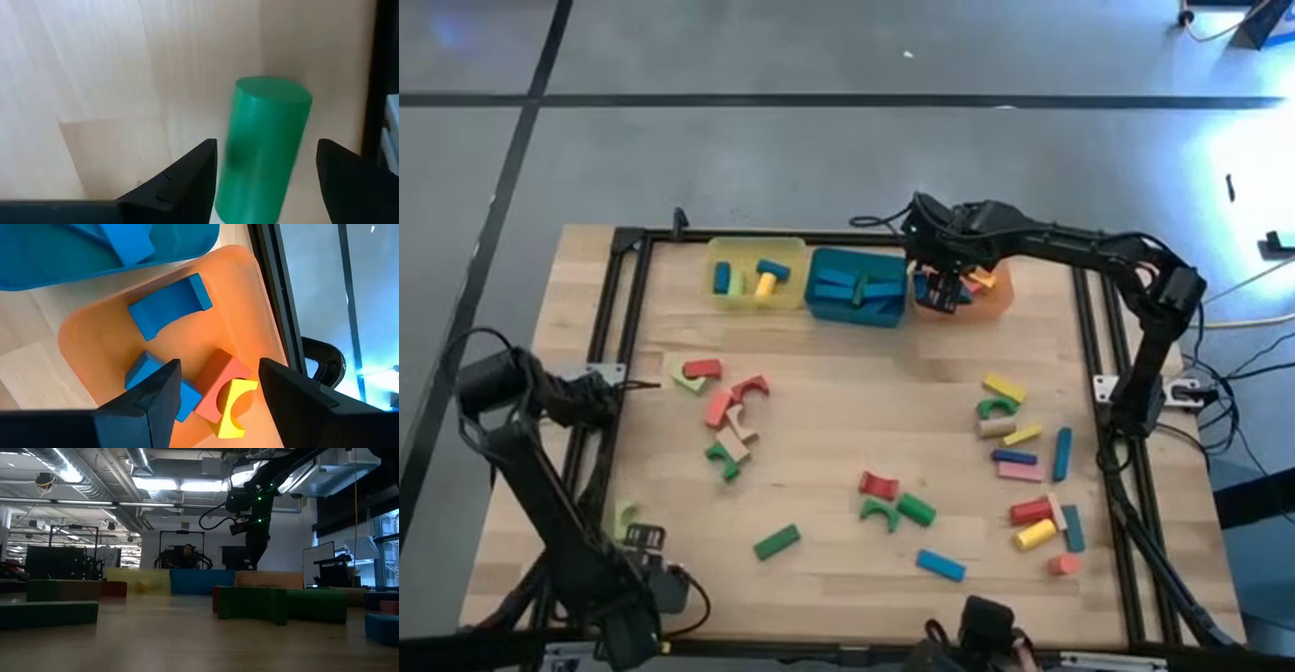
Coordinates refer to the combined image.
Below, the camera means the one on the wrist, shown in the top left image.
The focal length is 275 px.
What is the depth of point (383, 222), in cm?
6.3
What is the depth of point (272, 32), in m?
0.116
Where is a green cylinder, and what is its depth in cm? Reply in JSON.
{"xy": [269, 120], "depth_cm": 9.8}
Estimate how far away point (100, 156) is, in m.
0.134
